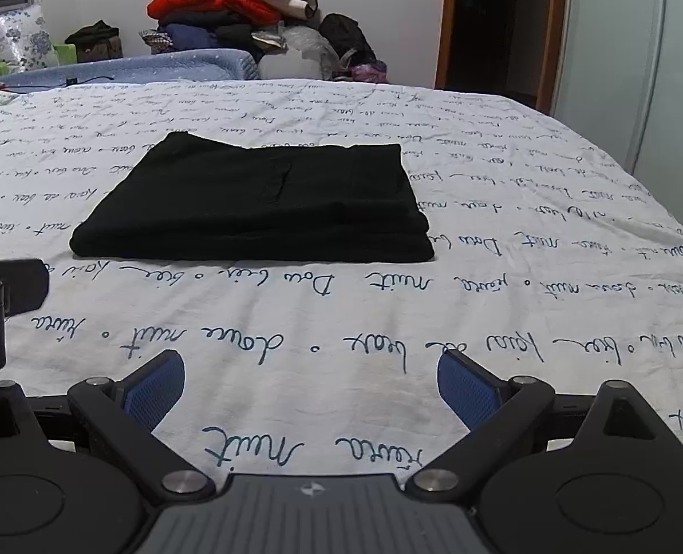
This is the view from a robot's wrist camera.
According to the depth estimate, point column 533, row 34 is 3.035 metres from the camera.
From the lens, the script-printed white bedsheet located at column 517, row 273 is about 0.291 metres away.
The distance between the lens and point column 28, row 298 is 0.110 metres.
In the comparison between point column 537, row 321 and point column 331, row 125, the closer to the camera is point column 537, row 321.
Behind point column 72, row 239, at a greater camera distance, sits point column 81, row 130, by 0.264 metres.
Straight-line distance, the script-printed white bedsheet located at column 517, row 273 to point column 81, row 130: 0.619 metres.
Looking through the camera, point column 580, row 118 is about 1.176 metres away.
